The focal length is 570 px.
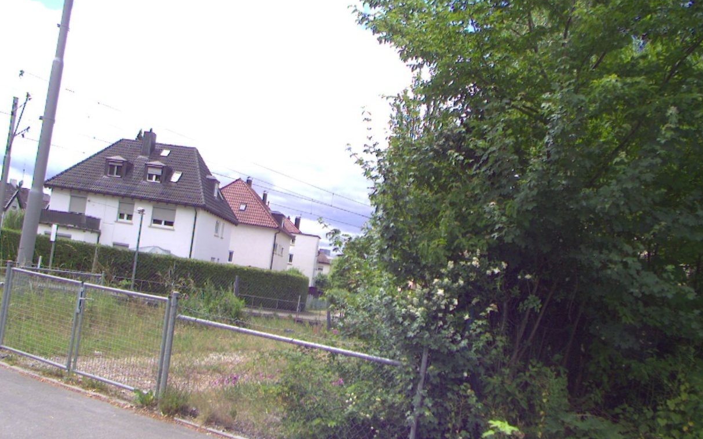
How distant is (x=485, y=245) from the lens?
456 centimetres

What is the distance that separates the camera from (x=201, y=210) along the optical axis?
40.1 m

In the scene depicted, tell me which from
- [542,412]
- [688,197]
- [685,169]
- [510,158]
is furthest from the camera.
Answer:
[688,197]

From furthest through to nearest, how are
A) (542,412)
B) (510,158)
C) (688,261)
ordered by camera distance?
(688,261)
(542,412)
(510,158)

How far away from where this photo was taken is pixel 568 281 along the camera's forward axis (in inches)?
188

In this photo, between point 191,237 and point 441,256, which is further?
point 191,237

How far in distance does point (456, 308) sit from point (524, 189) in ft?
3.25

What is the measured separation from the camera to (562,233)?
4.48 m

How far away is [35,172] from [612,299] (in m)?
12.6

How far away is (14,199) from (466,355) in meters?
75.2

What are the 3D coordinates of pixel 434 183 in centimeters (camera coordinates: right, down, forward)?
(77, -31, 551)

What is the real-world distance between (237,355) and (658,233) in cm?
765

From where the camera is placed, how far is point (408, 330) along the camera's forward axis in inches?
176

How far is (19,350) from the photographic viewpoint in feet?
23.4

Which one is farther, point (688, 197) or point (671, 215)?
point (688, 197)

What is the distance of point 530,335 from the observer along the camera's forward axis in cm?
515

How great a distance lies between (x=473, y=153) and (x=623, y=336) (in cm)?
186

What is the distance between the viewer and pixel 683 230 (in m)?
4.39

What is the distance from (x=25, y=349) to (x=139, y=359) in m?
1.56

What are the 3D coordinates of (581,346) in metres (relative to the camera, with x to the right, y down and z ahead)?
(2.20, 1.18, 5.60)

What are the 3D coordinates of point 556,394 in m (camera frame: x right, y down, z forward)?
(1.58, 1.31, 4.46)

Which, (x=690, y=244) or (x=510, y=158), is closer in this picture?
(x=510, y=158)

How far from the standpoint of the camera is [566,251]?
15.3 ft
